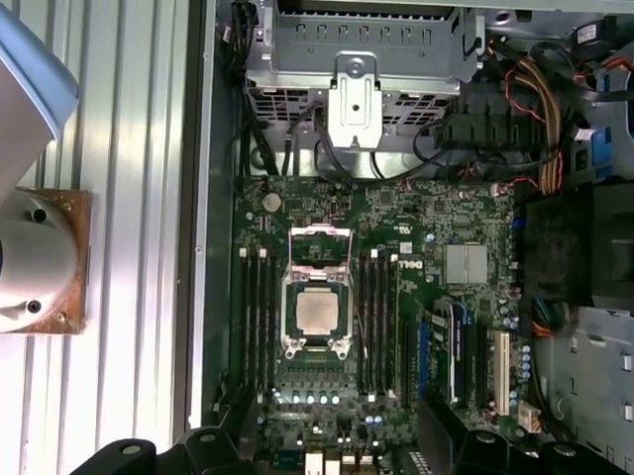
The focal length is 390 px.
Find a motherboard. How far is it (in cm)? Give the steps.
Location: (374, 296)
Edge pixels: (232, 323), (520, 323)
Apparent size = 520 - 232 = 288 px
Actual size ≈ 30.8 cm
Distance from the camera = focal length × actual size / apparent size = 390 × 30.8 / 288 = 41.7 cm
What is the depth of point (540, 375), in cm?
41.4
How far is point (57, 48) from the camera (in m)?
0.447
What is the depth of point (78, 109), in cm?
44.2
